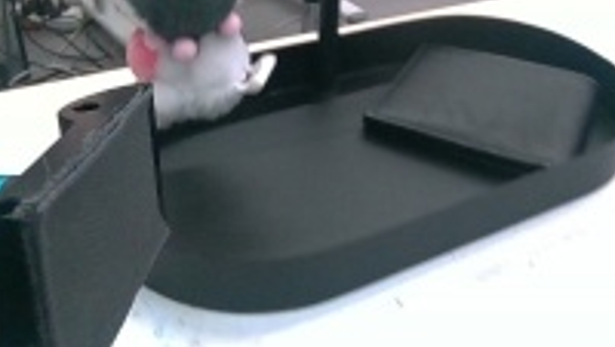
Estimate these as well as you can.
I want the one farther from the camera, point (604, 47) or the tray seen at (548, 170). point (604, 47)
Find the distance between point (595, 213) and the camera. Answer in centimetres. 32.2 cm
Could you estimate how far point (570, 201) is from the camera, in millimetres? 327 mm
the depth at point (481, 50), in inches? 16.9 in
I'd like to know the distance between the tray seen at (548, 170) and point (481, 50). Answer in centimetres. 15.2 cm
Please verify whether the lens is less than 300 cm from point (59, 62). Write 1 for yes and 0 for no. 1
